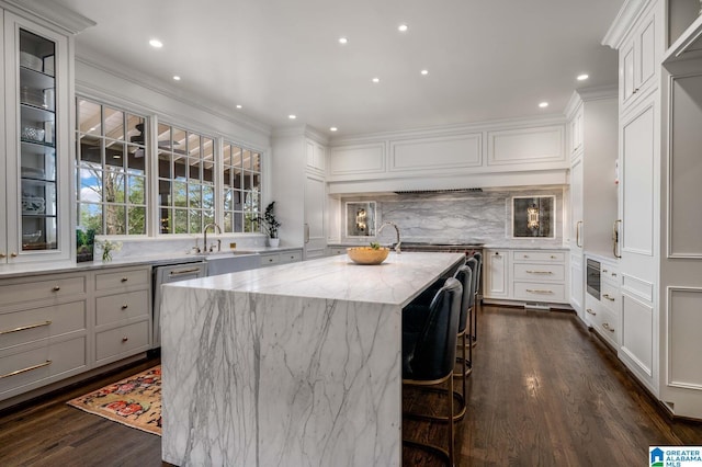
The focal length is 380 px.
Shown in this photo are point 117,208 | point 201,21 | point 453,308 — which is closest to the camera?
point 453,308

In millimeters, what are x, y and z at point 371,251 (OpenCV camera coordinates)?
(150, 134, 2785)

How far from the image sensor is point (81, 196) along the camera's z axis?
11.4 ft

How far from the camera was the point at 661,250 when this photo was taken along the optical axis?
2289mm

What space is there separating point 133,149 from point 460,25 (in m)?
3.38

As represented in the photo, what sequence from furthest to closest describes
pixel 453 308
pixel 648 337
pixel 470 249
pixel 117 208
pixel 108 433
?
1. pixel 470 249
2. pixel 117 208
3. pixel 648 337
4. pixel 108 433
5. pixel 453 308

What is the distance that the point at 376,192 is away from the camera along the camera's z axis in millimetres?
6324

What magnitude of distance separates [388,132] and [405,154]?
1.50 feet

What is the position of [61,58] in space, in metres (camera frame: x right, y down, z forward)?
(-2.18, -1.32, 2.84)

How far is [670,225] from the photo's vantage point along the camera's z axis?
2.27 m

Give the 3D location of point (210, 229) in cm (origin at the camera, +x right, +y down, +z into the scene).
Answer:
(-184, -5, 490)

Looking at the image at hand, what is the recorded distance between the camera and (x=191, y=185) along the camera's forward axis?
184 inches

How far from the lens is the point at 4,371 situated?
2.34m

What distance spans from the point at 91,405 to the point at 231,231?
3.09m

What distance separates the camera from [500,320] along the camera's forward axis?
4672 mm

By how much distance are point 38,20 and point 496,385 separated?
420cm

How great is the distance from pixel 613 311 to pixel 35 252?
4.65 meters

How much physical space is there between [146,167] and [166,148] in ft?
1.21

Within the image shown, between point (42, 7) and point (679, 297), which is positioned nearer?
point (679, 297)

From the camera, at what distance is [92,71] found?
11.3 feet

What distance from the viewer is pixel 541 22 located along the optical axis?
9.65ft

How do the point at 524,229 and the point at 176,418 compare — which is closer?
the point at 176,418

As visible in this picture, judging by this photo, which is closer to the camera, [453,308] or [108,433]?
[453,308]
